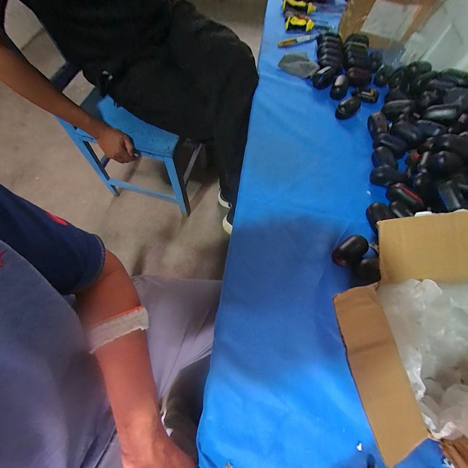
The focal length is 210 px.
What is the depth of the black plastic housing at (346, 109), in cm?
53.1
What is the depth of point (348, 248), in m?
0.362
